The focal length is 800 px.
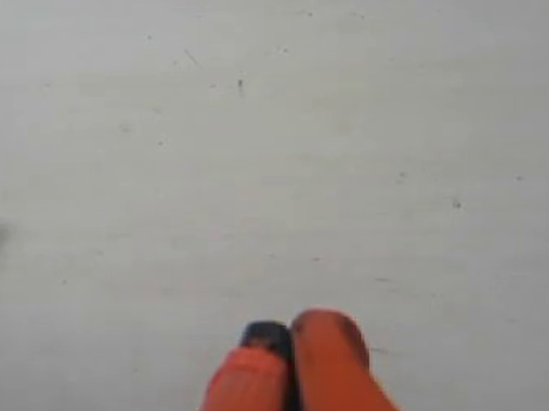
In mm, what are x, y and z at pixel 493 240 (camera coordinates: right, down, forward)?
(106, 17, 386)

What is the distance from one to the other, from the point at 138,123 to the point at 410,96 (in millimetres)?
170

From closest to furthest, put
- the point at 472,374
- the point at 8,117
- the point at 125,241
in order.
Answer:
the point at 472,374 < the point at 125,241 < the point at 8,117

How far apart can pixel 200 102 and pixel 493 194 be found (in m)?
0.20

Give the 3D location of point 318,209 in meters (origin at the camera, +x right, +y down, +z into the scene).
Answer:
(0.023, 0.002, 0.416)

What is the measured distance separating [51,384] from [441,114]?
0.27 m

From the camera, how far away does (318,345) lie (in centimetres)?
10.8

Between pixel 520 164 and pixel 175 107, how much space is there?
21.5cm

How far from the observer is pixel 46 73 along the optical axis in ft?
1.83

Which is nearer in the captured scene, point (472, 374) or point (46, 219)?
point (472, 374)

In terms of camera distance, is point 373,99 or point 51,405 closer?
point 51,405

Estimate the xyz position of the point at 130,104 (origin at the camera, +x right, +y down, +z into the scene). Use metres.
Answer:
(-0.093, -0.065, 0.514)

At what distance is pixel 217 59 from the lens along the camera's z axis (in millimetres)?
553

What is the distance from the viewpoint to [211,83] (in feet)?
1.73

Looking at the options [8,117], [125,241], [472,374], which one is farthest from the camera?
[8,117]

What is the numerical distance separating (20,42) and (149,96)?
5.62 inches

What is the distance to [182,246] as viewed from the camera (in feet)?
1.32

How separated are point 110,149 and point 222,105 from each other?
77 mm

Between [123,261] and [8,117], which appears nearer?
[123,261]

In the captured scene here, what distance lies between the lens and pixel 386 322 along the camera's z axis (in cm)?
35.1

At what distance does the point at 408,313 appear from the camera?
1.165 ft

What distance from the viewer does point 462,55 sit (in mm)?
527

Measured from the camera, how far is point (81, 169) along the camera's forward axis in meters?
0.46
